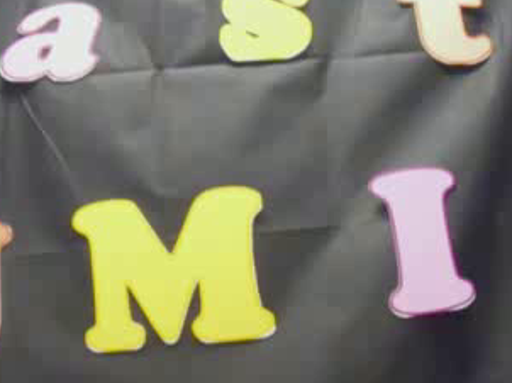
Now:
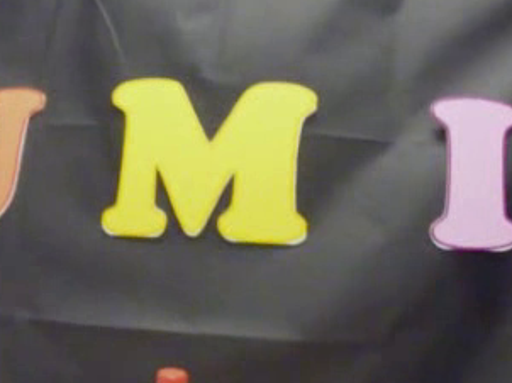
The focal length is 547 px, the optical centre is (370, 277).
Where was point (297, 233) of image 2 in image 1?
[266, 326]
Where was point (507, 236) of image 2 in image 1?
[462, 295]
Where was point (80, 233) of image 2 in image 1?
[68, 353]
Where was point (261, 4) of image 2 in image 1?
[193, 109]
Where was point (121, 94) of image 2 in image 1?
[79, 218]
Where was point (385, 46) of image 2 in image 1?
[317, 131]
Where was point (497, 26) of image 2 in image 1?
[418, 90]
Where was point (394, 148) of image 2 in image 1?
[342, 231]
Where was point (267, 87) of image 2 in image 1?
[213, 193]
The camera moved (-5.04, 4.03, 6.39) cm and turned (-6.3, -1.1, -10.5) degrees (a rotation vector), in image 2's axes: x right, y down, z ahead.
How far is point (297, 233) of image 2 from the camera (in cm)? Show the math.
In image 1: (266, 326)
Lens distortion: too large to triangulate
Estimated depth: about 92.9 cm
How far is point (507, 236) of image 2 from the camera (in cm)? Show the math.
In image 1: (462, 295)
Lens distortion: too large to triangulate
Estimated depth: about 97.0 cm
